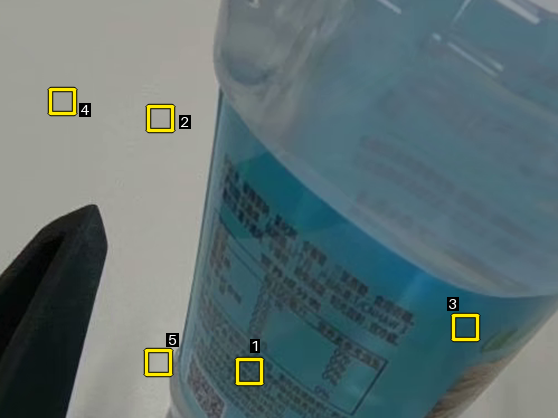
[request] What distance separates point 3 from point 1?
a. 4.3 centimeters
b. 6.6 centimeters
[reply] a. 4.3 centimeters
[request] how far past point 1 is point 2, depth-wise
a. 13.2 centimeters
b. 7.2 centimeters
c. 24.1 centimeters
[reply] a. 13.2 centimeters
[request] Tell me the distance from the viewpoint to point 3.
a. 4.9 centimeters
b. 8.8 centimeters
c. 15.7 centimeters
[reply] b. 8.8 centimeters
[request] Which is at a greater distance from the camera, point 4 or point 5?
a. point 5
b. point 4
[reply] b. point 4
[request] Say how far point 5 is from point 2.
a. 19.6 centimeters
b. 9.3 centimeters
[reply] b. 9.3 centimeters
